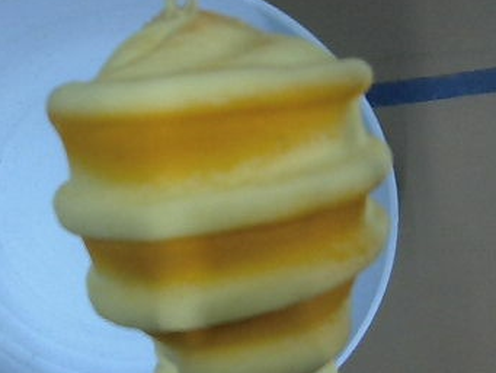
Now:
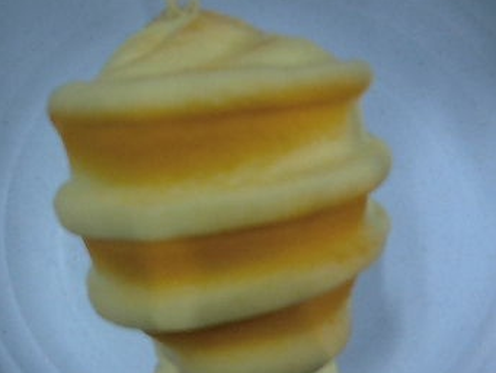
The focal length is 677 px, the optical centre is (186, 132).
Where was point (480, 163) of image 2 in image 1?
hidden
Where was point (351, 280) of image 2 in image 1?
on the gripper
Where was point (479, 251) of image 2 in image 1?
hidden
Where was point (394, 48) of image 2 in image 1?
hidden
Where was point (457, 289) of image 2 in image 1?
hidden
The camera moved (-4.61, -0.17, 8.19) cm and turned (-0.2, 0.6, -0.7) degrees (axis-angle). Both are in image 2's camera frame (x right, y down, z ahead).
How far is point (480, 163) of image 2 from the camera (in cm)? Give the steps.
Match in image 1: hidden, so can't triangulate
Estimated depth ≈ 18.8 cm
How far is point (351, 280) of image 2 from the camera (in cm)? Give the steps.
Match in image 1: it moves with the camera, so can't triangulate
Estimated depth ≈ 10.9 cm
